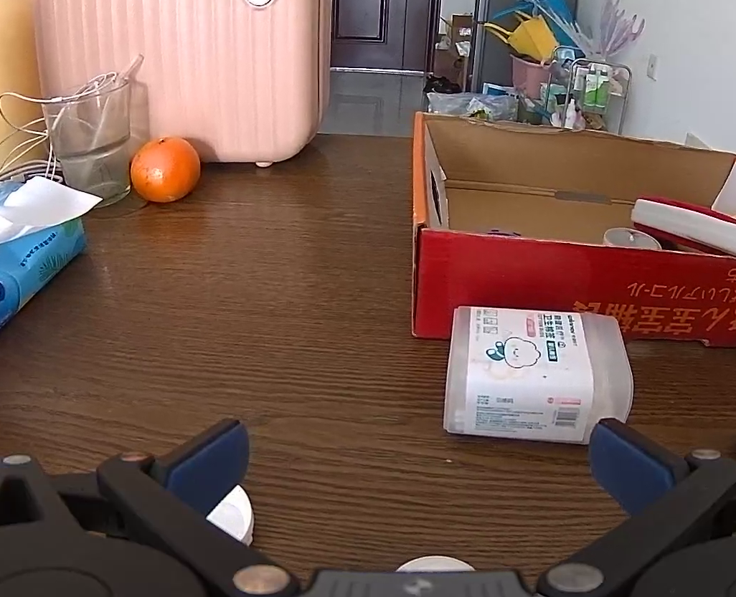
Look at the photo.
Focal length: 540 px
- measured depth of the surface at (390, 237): 404 mm
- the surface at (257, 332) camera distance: 308 mm
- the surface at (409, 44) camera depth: 4304 mm
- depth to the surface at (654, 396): 262 mm
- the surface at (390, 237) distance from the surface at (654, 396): 223 mm
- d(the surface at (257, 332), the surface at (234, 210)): 168 mm
